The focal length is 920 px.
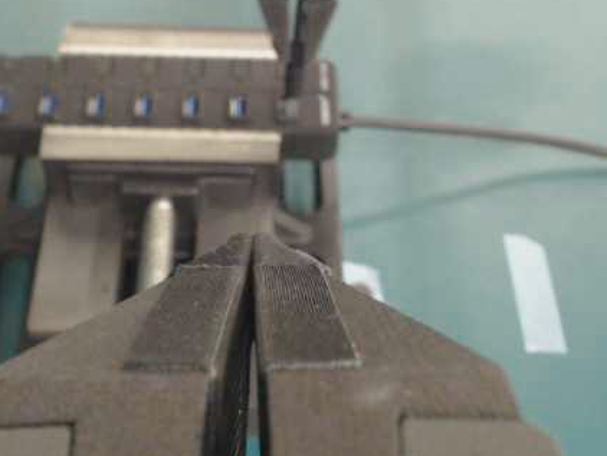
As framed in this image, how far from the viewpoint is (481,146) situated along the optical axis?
452 millimetres

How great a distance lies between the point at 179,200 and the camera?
380mm

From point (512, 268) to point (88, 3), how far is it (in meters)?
0.264

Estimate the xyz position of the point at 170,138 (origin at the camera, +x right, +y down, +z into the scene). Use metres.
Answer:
(-0.055, -0.037, 0.378)

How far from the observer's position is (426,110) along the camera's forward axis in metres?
0.464

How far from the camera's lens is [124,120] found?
382 millimetres

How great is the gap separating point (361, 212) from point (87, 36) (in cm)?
14.9

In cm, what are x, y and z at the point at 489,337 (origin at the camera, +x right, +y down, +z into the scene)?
(7.9, 4.6, 39.1)

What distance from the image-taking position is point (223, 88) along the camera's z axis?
1.295 ft

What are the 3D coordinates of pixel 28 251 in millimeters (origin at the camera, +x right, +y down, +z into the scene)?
(-118, 10, 389)

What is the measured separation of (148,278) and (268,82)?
0.341 feet

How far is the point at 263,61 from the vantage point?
1.331 feet

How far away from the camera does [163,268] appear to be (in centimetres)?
35.9

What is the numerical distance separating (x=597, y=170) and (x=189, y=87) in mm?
203

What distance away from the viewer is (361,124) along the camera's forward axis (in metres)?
0.431

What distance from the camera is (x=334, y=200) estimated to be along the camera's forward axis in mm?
414

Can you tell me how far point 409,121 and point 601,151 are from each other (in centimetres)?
9.6

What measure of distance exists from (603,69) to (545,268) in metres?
0.137
